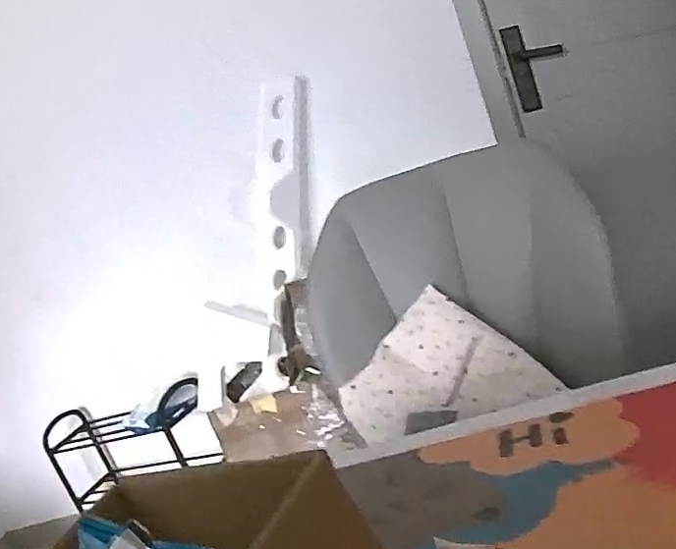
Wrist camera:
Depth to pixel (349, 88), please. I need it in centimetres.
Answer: Around 195.6 centimetres.
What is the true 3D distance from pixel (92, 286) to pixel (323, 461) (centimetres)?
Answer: Around 211.4 centimetres.
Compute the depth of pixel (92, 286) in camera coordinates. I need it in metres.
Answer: Around 2.295 metres.
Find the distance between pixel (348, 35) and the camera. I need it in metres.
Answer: Around 1.926 metres.
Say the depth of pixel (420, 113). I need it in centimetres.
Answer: Around 192.5 centimetres.
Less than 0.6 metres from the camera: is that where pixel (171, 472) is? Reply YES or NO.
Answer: YES.
